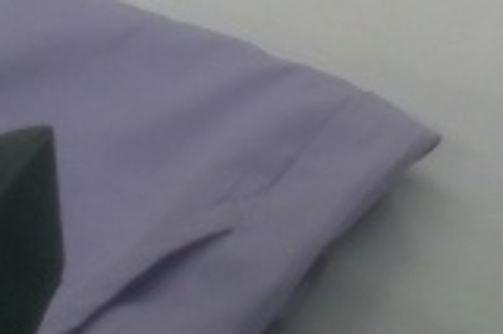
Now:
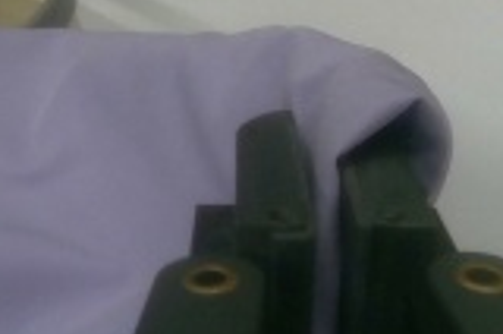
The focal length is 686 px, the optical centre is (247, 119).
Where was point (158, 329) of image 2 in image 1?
on the gripper
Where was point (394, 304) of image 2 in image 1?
on the gripper
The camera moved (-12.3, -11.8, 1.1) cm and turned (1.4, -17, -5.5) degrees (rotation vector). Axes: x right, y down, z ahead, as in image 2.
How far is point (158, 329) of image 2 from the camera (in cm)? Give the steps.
Same point in image 1: it moves with the camera, so can't triangulate
Depth by eye ≈ 6.2 cm
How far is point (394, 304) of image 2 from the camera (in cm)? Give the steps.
Same point in image 1: it moves with the camera, so can't triangulate
Depth by eye ≈ 7.5 cm
